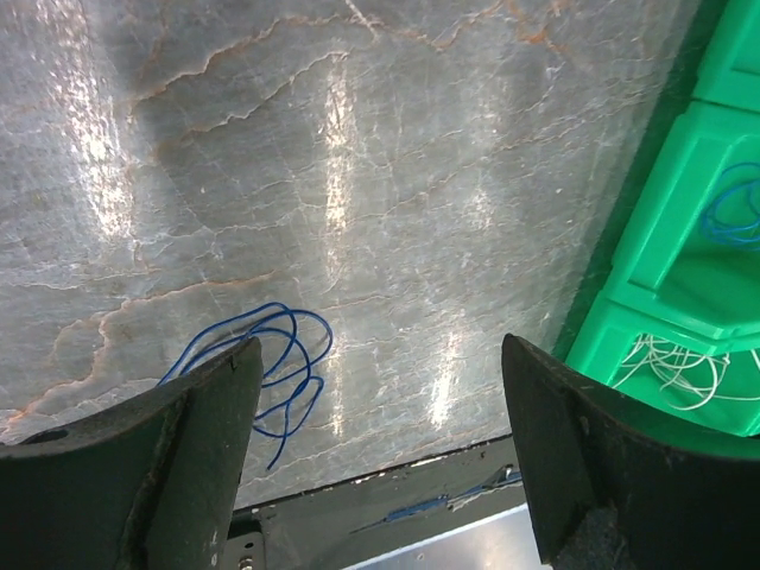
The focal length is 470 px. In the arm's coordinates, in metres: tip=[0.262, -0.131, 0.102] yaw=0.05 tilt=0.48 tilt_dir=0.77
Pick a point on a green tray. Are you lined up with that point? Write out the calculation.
Green tray: pixel (729, 70)
Spot straight below the gripper: (309, 230)
Gap right in the image ~ 0.204 m
Gap up in the image ~ 0.065 m
Image right, in the arm's axes = (cos(yaw), sin(yaw)) = (cos(0.05), sin(0.05)) = (0.999, 0.050)
Image up, in the arm's axes = (-sin(yaw), cos(yaw)) = (-0.050, 0.999)
Move = gap right * image right + gap up * image up = 0.204 * (0.999, 0.050) + 0.065 * (-0.050, 0.999) = (0.201, 0.075) m
Goal = tip + move = (0.262, -0.131) + (0.201, 0.075) = (0.463, -0.056) m
Distance to move = sqrt(0.201**2 + 0.075**2) = 0.215 m
Lined up (within 0.02 m)? 0.215 >= 0.02, so no
